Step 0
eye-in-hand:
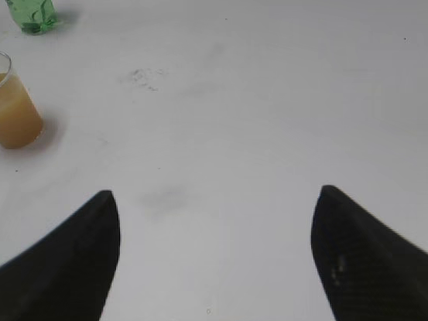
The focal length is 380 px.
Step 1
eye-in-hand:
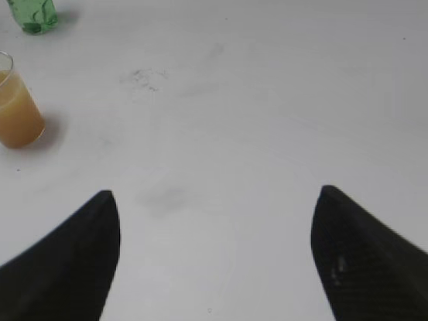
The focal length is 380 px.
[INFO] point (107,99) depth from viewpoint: 47.0 cm
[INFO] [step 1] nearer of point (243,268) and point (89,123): point (243,268)
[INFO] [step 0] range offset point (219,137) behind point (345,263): 31.6 cm
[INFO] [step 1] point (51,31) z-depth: 56.7 cm
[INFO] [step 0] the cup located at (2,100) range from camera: 37.9 cm
